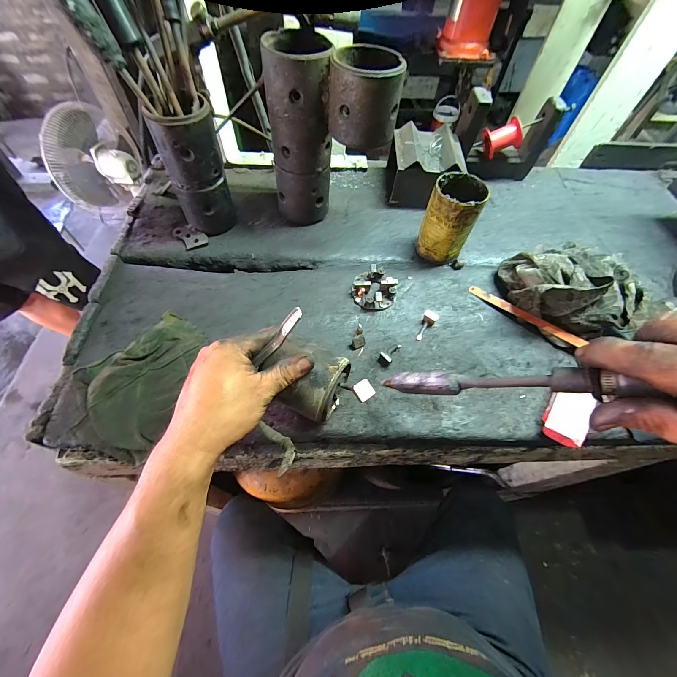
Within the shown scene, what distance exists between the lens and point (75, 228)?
2132 millimetres

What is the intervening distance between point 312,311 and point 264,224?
20.2 centimetres

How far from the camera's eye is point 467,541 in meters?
0.610

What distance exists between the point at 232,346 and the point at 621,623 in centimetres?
142.7

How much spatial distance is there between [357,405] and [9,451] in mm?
1388

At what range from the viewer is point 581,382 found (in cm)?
22.5

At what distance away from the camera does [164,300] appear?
46.0 cm

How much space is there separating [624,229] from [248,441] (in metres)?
0.787

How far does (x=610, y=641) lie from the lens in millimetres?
912

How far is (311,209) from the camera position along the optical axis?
52.3 centimetres

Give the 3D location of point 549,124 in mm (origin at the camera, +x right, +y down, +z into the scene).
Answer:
(372, -377, 542)

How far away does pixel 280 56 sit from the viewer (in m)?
0.350

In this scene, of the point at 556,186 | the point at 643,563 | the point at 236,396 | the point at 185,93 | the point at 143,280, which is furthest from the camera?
the point at 643,563

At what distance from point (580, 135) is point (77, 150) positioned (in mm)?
1834

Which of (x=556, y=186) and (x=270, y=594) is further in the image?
(x=556, y=186)

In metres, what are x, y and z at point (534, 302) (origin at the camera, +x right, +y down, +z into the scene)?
(0.277, -0.051, 0.435)

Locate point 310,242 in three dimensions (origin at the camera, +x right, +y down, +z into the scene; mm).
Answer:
(-48, -165, 530)

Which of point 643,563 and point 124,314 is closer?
point 124,314

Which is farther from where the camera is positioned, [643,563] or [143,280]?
[643,563]

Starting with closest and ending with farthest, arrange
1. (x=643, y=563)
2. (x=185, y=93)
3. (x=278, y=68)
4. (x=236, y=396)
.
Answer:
1. (x=236, y=396)
2. (x=278, y=68)
3. (x=185, y=93)
4. (x=643, y=563)

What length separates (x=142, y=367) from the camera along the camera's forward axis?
0.394 m

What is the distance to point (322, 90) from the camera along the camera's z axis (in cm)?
38.4

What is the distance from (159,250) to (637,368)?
0.584 m
